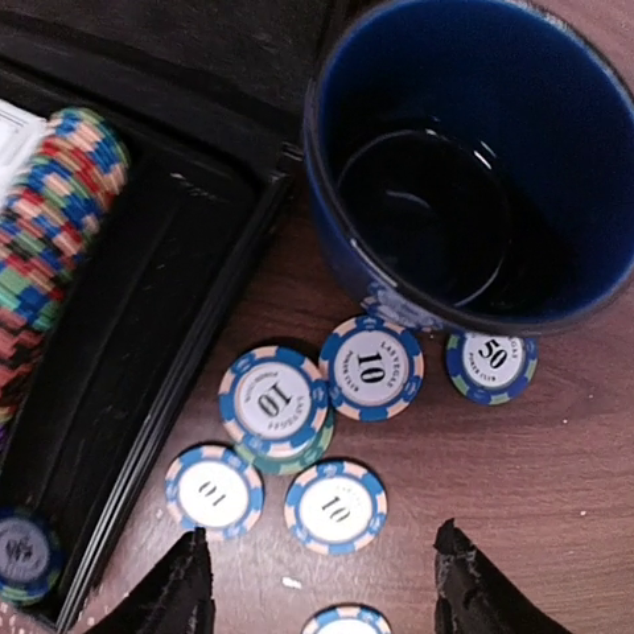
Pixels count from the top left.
When the gripper slides sideways to push the blue cup located at [513, 86], which side of the gripper leads, right or left, from the camera's view?
[A] right [B] left
[A]

Viewed upside down, would the blue-and-white chip located at [492, 369] look higher in the photo than the blue cup located at [513, 86]?
[A] yes [B] no
[A]

Panning which way, right or left, would be a mistake if you want the blue-and-white chip located at [492, 369] centred in the shot?
[A] right [B] left
[B]

